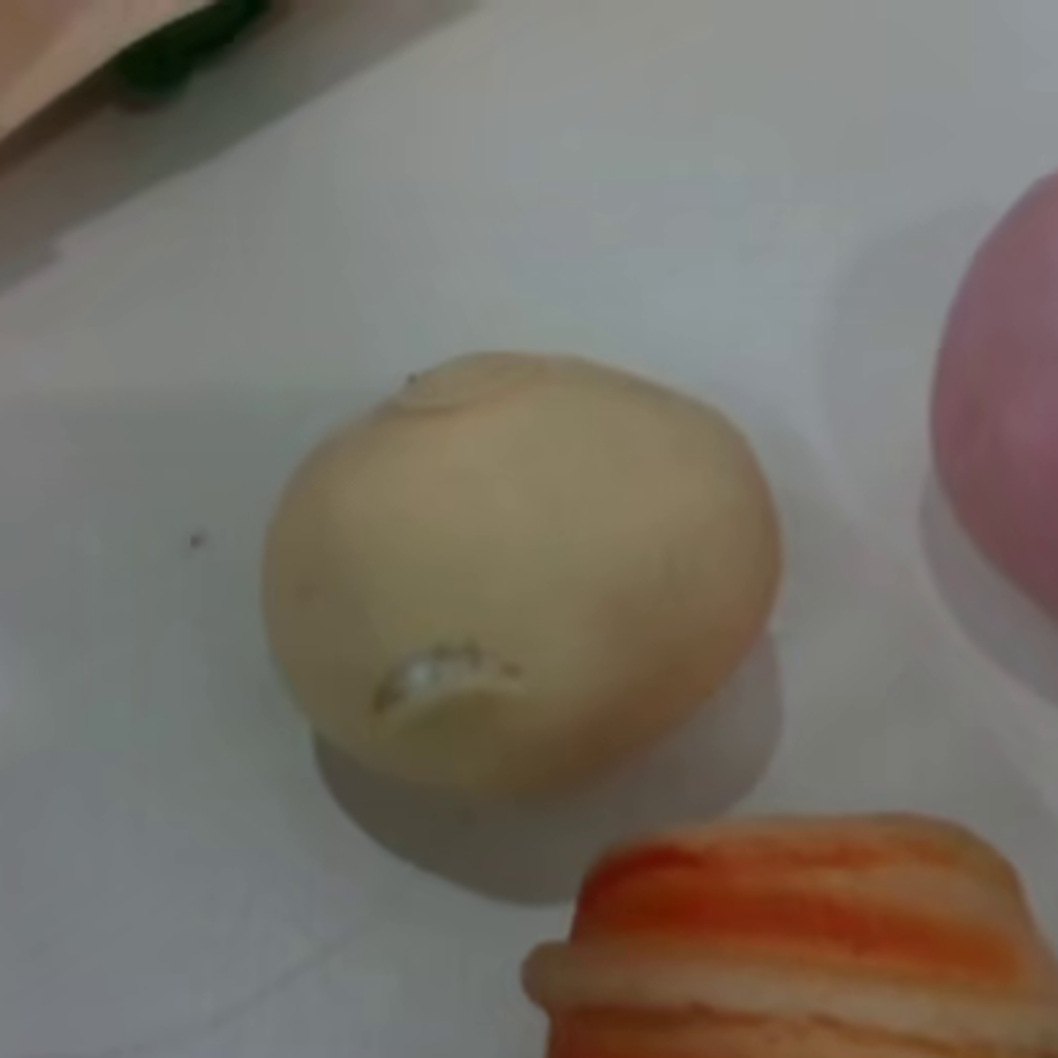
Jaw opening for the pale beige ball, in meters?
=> approximately 0.06 meters
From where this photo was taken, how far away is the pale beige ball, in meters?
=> approximately 0.18 meters
